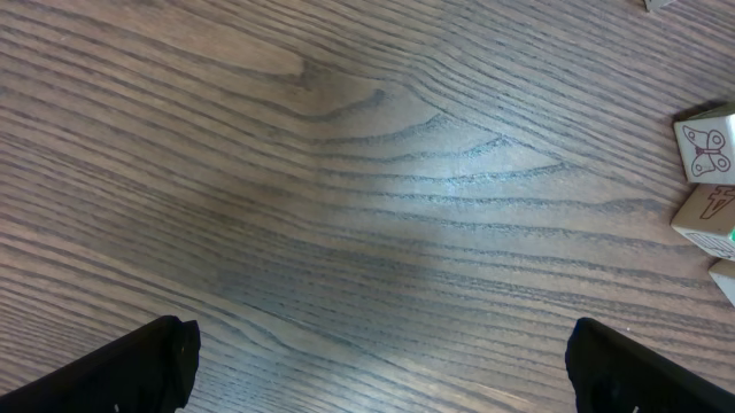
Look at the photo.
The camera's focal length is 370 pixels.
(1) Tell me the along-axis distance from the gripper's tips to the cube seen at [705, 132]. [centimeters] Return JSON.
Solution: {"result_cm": 9.0}
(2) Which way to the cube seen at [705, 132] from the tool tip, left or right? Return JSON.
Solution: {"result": "right"}
